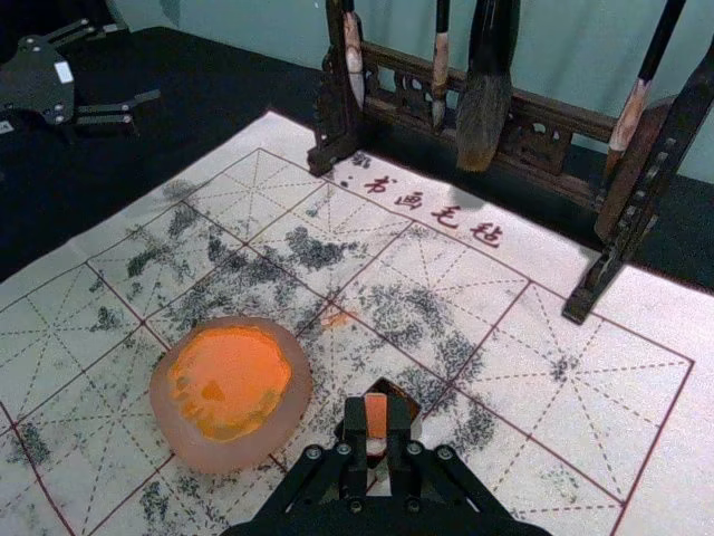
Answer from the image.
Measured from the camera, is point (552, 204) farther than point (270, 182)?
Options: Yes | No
No
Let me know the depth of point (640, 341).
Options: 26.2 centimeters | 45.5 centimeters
26.2 centimeters
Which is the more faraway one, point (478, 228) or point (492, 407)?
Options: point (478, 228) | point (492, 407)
point (478, 228)
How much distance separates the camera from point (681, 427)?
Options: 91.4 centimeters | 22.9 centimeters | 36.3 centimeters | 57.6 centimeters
22.9 centimeters
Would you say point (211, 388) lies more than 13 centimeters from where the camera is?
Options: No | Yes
Yes
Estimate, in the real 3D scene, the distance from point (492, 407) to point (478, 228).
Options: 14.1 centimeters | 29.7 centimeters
14.1 centimeters
